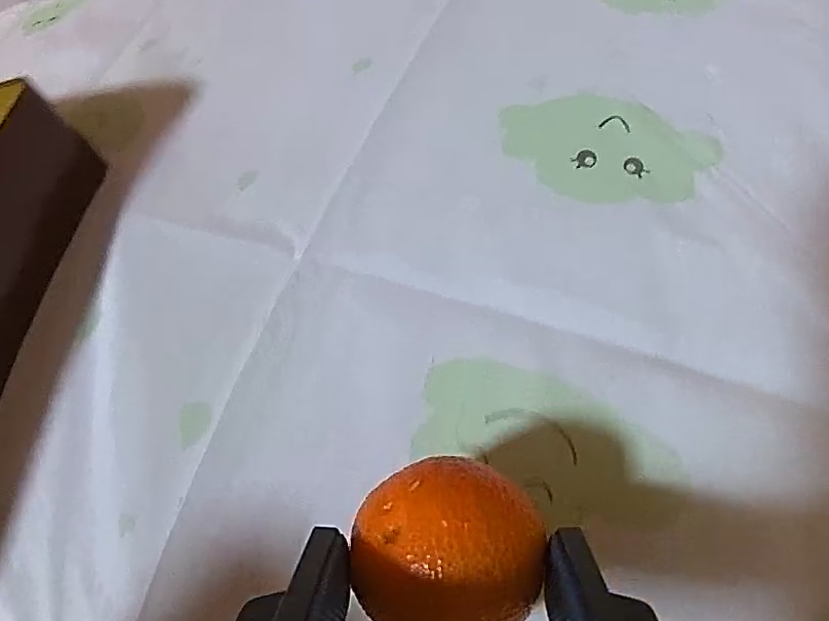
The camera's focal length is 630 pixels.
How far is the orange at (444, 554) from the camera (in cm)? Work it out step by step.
True span ≈ 3.5 cm
Edge pixels: (350, 547), (544, 563)
Span in the image = √((544 − 350)² + (563 − 547)²) = 195 px
Depth = focal length × true span ÷ span in the image = 630 × 3.5 ÷ 195 = 11.3 cm
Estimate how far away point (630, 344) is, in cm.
15.6
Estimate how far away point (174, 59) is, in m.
0.241
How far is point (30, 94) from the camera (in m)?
0.173
